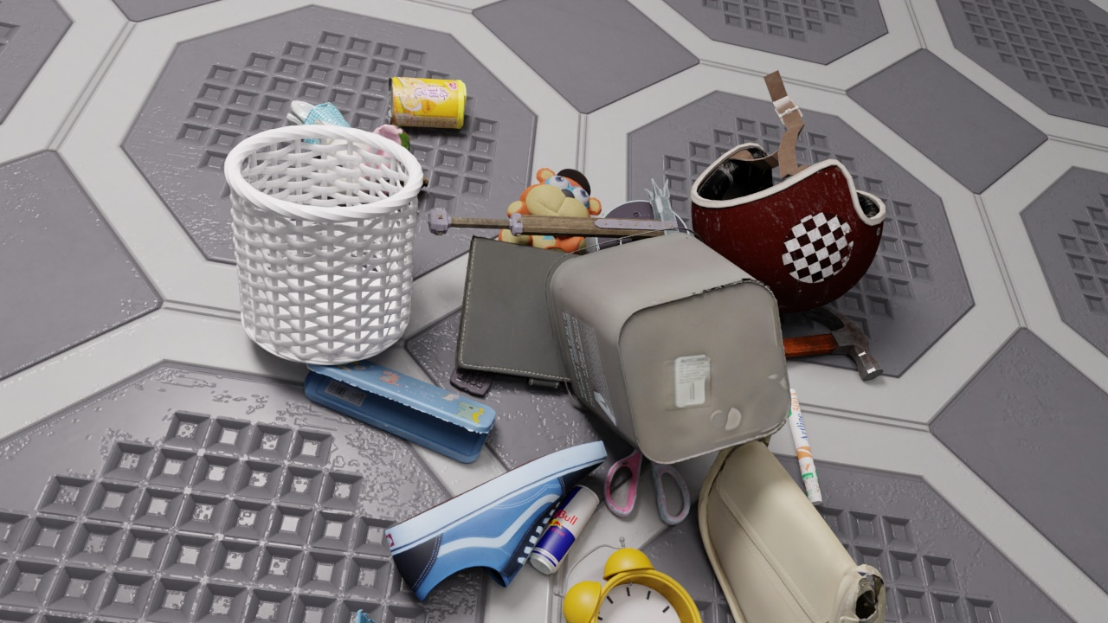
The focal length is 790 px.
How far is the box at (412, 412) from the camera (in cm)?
85.4
